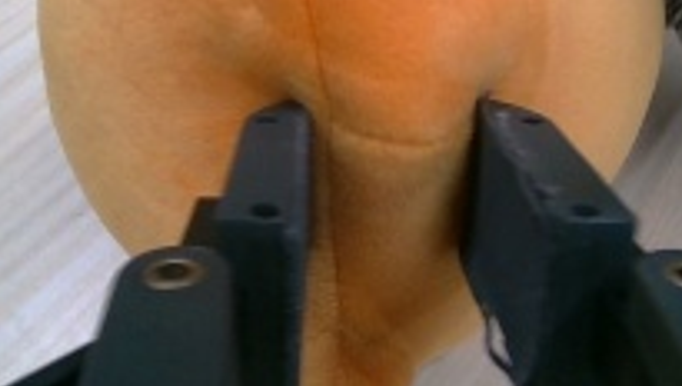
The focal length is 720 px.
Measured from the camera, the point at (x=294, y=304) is 0.078 m away.
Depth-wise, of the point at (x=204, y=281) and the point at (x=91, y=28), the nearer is the point at (x=204, y=281).
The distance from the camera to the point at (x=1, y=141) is 0.200 m.
